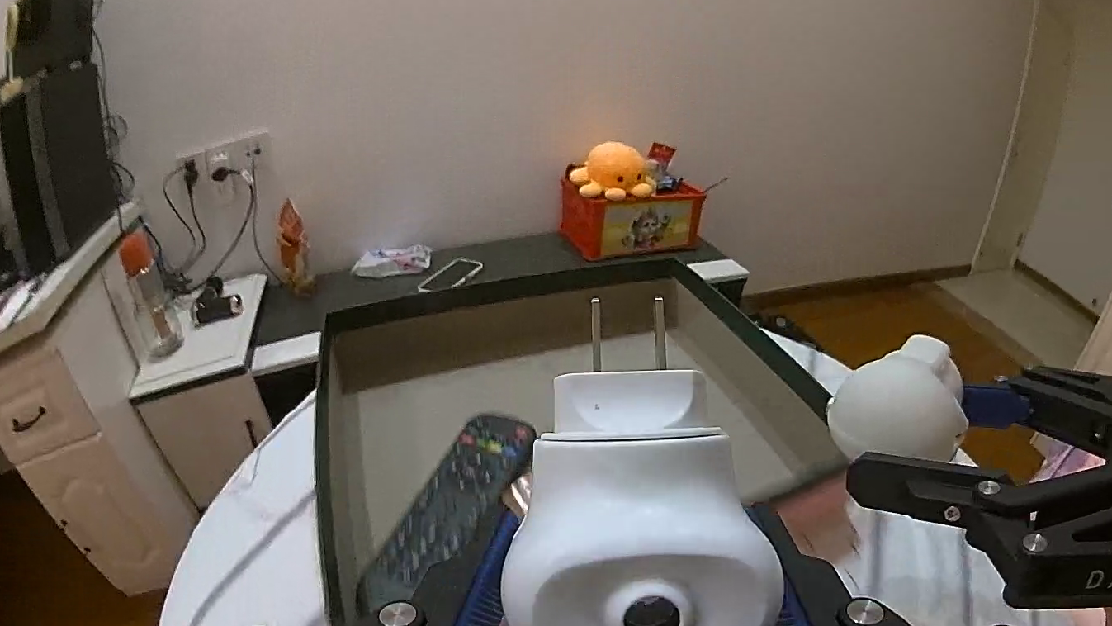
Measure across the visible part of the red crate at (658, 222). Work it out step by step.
Real span ≈ 36.4 cm
Edge pixels: (561, 209), (697, 230)
Span in pixels = √((697 - 561)² + (230 - 209)²) = 138 px
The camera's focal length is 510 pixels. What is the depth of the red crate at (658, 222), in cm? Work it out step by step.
Depth = focal length · real span / span in pixels = 510 · 36.4 / 138 = 134.5 cm
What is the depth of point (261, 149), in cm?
84.0
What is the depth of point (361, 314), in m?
0.32
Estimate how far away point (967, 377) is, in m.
1.76
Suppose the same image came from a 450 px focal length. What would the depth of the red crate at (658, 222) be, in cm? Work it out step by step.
Depth = focal length · real span / span in pixels = 450 · 36.4 / 138 = 118.7 cm
